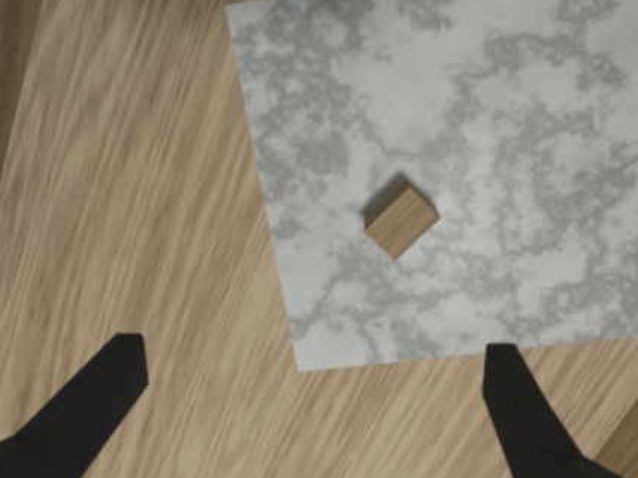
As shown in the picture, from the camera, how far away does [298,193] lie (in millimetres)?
392

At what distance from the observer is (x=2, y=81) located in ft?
4.08

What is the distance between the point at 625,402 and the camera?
427 mm

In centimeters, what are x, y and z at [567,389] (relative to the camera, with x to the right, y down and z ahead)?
(22.9, 13.6, 42.8)

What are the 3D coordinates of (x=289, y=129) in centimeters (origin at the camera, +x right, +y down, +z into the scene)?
(-2.3, -9.0, 37.4)

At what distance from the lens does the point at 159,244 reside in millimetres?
421

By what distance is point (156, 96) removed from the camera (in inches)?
14.84

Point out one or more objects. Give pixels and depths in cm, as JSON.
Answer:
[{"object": "block", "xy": [401, 220], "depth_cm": 35.8}]

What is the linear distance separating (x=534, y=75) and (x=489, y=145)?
6.2cm

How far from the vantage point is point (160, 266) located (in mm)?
428

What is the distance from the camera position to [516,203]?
1.230ft

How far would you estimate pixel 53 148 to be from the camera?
401mm
